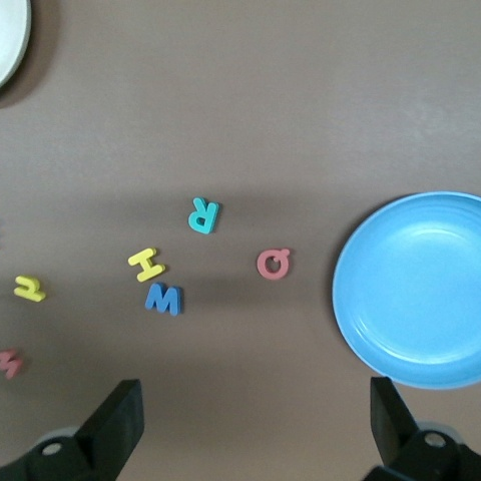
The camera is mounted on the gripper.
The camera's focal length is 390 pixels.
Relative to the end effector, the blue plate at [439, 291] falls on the right.
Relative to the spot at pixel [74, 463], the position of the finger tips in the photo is higher.
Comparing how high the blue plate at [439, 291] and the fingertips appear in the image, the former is higher.
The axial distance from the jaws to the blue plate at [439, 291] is 22.2 cm.
